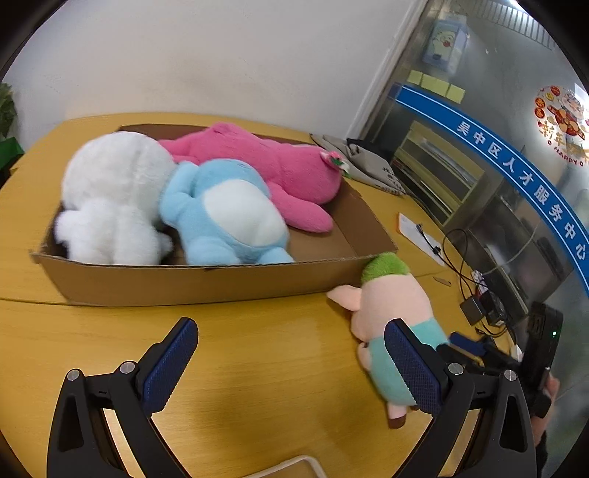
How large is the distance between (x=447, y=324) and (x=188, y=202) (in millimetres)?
506

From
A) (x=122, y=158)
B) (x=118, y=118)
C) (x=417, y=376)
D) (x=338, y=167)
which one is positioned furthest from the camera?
(x=118, y=118)

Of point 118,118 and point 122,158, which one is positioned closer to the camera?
point 122,158

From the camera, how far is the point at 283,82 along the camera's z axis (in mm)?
717

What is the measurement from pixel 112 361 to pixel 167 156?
24.5 cm

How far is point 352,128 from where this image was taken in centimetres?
97.5

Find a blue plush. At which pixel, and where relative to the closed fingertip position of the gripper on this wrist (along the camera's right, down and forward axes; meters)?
(225, 217), offset (-0.066, -0.070, 0.091)

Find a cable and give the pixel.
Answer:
(429, 243)

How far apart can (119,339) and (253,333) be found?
0.505ft

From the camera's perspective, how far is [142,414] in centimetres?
4.3

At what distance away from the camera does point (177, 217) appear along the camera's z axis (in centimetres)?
21.9

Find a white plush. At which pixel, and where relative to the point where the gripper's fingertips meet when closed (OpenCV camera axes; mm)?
[114, 195], offset (-178, -93, 43)

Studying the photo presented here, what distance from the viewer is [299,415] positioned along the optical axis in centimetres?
19.5

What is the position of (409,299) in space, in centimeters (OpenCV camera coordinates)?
(13.2, 5.2, 22.5)

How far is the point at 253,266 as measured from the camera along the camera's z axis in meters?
0.20

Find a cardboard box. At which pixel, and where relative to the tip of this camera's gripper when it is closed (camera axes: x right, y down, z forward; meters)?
[191,283], offset (-0.093, -0.006, 0.068)

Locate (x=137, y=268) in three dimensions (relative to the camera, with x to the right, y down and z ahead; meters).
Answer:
(-0.123, 0.013, 0.153)

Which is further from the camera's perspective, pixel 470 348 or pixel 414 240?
pixel 414 240

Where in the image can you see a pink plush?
(265, 173)

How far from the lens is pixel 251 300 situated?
0.27 meters

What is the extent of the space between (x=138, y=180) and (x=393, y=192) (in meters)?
0.78

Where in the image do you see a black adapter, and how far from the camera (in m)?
(479, 309), 0.380 m

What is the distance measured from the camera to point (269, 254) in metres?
0.25
